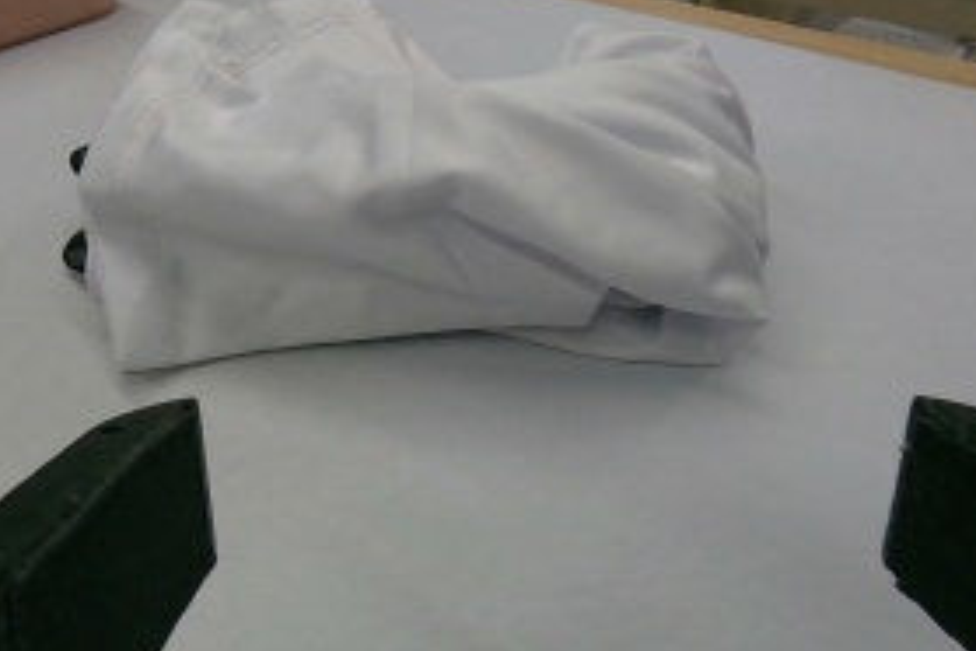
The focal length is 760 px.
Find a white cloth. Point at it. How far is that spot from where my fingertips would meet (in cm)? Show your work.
Where the fingertips would meet: at (541, 422), depth ≈ 11.2 cm
White cloth: at (337, 194), depth ≈ 17.4 cm
Ahead = object depth − fingertip depth = 17.4 − 11.2 = 6.2 cm
Right of the fingertips ≈ -4.2 cm
Down from the fingertips ≈ -4.8 cm
Distance = √(ahead² + right² + down²) = √(6.2² + (-4.2)² + (-4.8)²) = 8.9 cm
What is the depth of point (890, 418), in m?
0.195
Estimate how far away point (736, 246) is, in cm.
18.7
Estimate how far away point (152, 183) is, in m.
0.185
